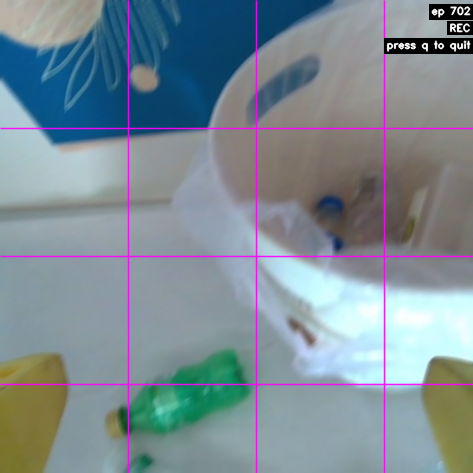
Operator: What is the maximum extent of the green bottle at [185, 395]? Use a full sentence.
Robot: The longest measurement of the green bottle at [185, 395] is around 16.0 cm.
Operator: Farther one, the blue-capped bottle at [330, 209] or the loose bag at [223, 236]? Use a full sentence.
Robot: Seen from the camera, of the blue-capped bottle at [330, 209] and the loose bag at [223, 236] the further one is the blue-capped bottle.
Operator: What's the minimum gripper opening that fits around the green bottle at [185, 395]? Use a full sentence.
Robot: The real width of the green bottle at [185, 395] is roughly 5.4 cm.
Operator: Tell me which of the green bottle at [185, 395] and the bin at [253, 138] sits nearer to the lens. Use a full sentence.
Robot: Looking at the green bottle at [185, 395] and the bin at [253, 138], what sits nearer the lens is the bin.
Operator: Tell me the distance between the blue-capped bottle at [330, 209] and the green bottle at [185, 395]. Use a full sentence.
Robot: The actual distance between the blue-capped bottle at [330, 209] and the green bottle at [185, 395] is close to 26.2 cm.
